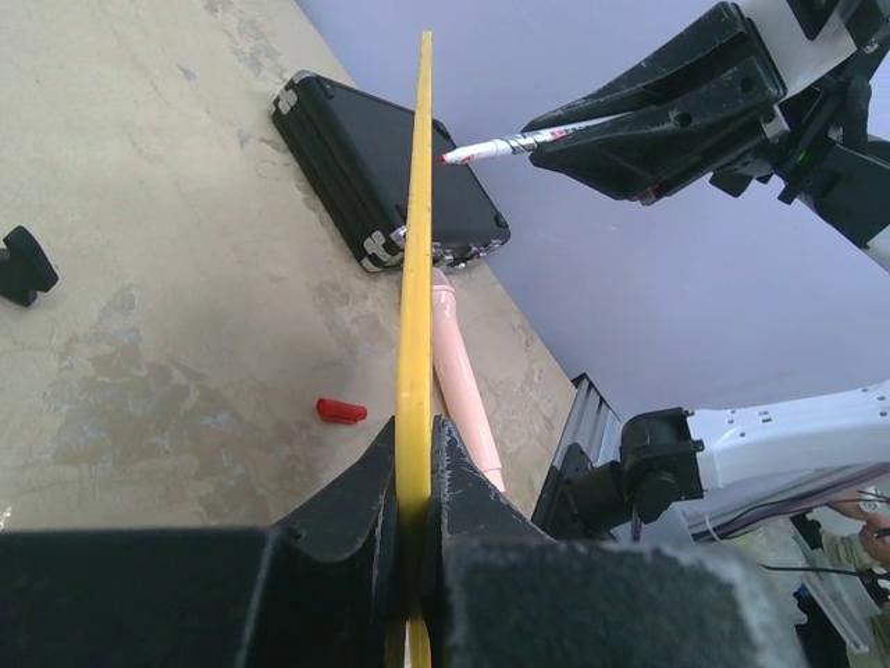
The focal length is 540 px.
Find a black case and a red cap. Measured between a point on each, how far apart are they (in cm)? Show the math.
Black case: at (348, 135), depth ~ 52.1 cm
Red cap: at (331, 411), depth ~ 39.0 cm
Difference across the image ~ 24.8 cm
Depth difference = 52.1 - 39.0 = 13.1 cm
Distance = sqrt(difference across the image**2 + depth difference**2) = sqrt(24.8**2 + 13.1**2) = 28.0 cm
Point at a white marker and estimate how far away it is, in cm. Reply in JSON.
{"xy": [515, 145], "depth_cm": 28.7}
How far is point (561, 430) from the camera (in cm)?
69.0
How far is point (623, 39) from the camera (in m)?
0.680
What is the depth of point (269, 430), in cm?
34.7
